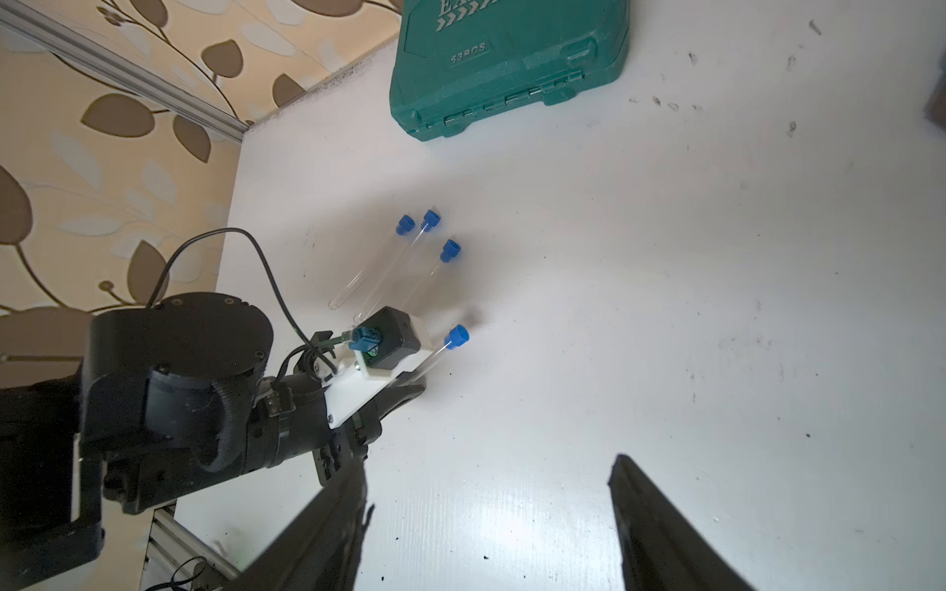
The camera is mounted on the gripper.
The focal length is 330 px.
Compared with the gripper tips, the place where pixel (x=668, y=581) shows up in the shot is lower.
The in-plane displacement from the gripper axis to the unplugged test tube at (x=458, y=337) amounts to 2 cm to the left and 9 cm down.
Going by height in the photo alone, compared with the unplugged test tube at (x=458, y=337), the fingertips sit lower.
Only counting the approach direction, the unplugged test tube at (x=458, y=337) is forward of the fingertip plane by 19 cm.
